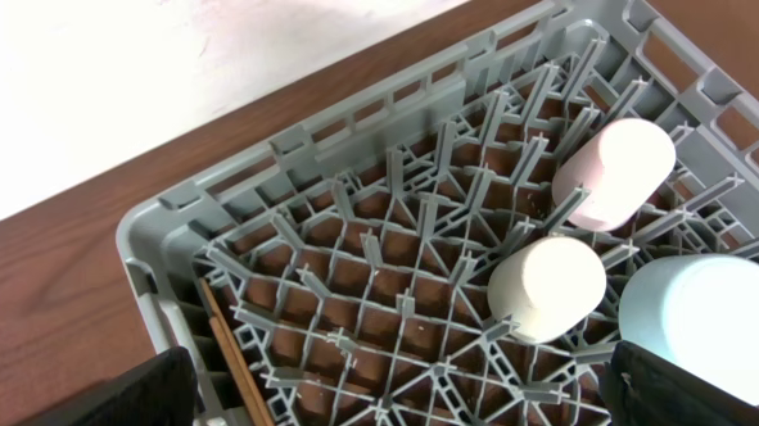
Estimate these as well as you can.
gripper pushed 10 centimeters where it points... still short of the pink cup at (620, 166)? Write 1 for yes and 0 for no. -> 1
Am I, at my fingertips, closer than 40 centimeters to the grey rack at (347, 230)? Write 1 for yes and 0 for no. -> 1
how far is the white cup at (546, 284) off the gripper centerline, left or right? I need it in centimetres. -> Right by 10.2 centimeters
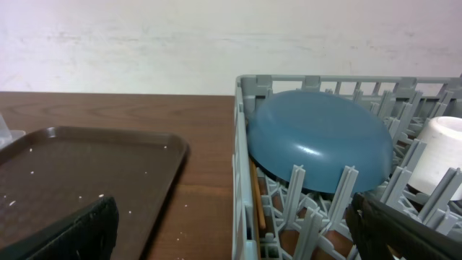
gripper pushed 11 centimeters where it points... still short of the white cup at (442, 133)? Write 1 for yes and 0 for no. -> 1
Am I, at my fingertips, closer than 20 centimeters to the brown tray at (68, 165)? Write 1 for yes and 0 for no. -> 0
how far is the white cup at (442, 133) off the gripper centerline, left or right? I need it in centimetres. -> Right by 24.7 centimeters
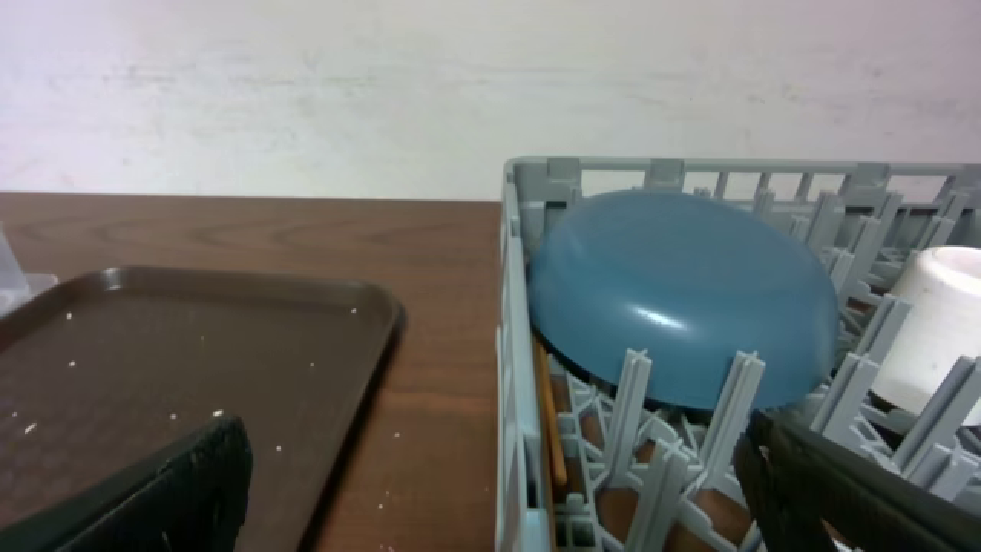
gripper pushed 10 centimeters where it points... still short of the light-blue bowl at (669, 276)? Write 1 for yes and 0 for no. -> 1
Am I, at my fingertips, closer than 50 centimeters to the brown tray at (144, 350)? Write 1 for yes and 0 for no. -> 1
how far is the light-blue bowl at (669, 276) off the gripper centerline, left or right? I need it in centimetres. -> Right by 10.0 centimeters
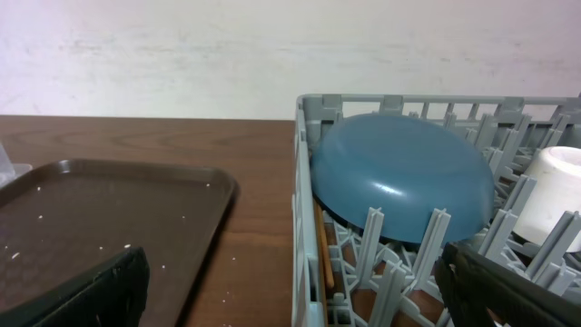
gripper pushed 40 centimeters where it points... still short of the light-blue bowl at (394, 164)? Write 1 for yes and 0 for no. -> 0
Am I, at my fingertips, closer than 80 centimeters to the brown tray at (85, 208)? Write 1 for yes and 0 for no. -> 1
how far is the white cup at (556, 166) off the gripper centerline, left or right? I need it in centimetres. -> Right by 24.7 centimeters
